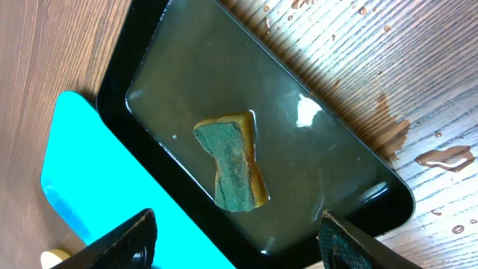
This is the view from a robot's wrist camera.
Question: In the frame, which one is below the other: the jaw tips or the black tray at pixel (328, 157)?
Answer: the jaw tips

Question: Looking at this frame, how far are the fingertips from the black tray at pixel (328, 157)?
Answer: 14 centimetres

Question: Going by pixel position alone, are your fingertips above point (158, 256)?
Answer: yes

